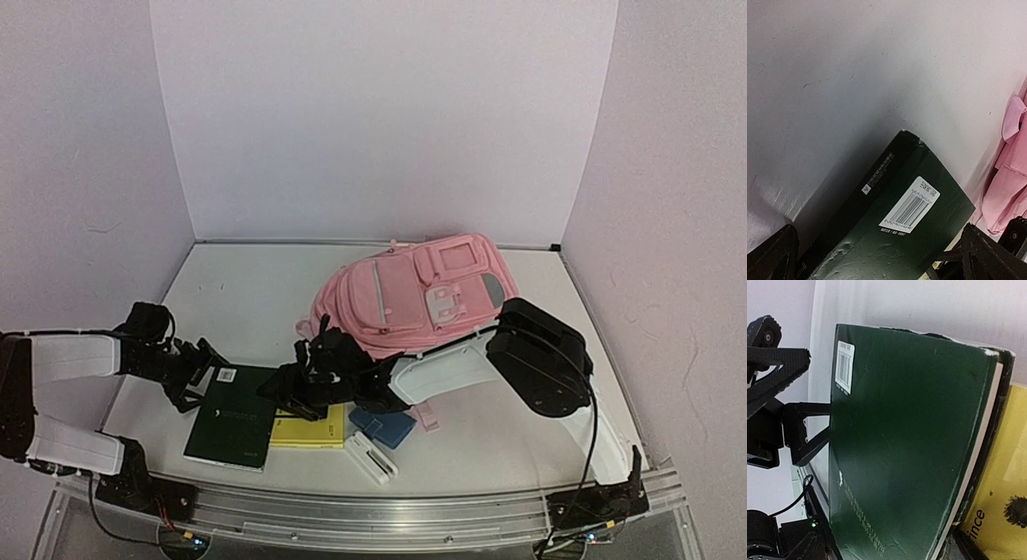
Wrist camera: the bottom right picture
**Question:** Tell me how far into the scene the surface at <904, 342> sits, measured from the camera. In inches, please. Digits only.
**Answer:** 3.7

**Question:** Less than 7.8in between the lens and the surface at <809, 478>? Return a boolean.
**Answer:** False

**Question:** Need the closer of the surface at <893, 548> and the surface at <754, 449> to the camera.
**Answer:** surface at <893, 548>

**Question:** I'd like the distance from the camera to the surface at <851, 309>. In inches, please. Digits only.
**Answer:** 8.5

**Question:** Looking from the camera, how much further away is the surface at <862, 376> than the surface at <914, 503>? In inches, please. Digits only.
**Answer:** 1.5

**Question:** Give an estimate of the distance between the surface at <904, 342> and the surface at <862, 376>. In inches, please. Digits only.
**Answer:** 1.8

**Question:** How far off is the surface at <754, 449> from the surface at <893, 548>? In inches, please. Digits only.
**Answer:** 5.3

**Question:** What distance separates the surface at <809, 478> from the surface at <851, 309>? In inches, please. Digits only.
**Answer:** 11.6

